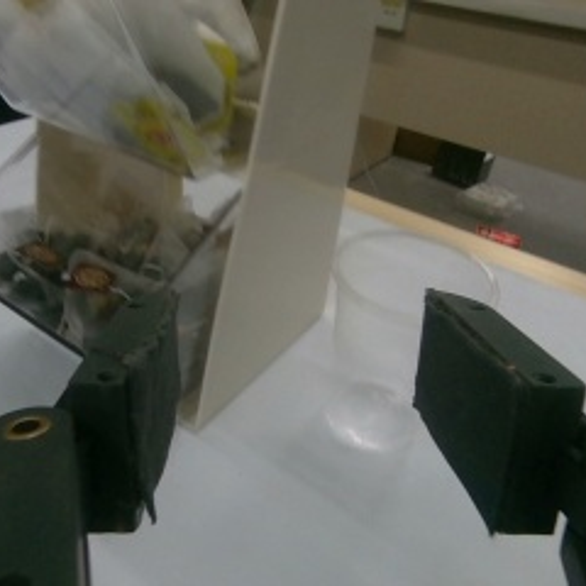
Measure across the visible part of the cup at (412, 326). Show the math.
True size ≈ 10.2 cm
Edges: (405, 445), (418, 238)
Apparent size = √((418 − 405)² + (445 − 238)²) = 207 px
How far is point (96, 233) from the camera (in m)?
0.286
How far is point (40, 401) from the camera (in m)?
0.277
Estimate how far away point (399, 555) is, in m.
0.226
